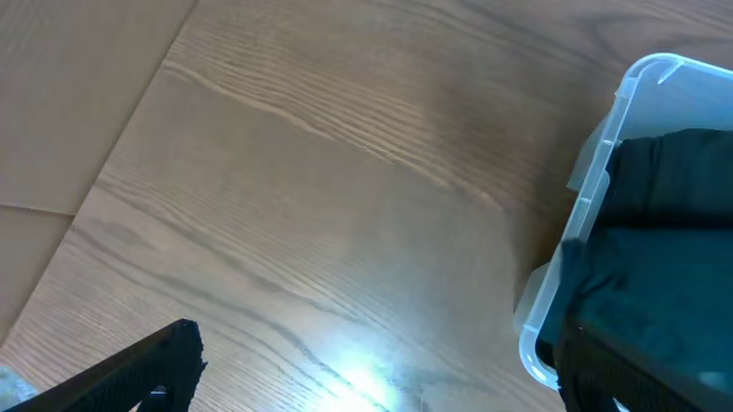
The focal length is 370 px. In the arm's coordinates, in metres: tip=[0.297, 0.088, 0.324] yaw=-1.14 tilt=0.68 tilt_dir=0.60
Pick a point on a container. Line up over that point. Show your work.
Container: pixel (676, 90)
Going straight down, the gripper lands at: (408, 297)
Gap right in the image ≈ 0.239 m
Gap up in the image ≈ 0.181 m
Image right, in the arm's axes = (cos(yaw), sin(yaw)) = (cos(-1.14), sin(-1.14)) = (0.418, -0.909)
Image up, in the arm's axes = (-sin(yaw), cos(yaw)) = (0.909, 0.418)
Move = gap right × image right + gap up × image up = 0.239 × (0.418, -0.909) + 0.181 × (0.909, 0.418) = (0.264, -0.142) m
New position = tip + move = (0.297, 0.088) + (0.264, -0.142) = (0.561, -0.054) m
Length of the move = √(0.264² + (-0.142)²) = 0.300 m
Lined up before moving (within 0.02 m)? 0.300 ≥ 0.02, so no
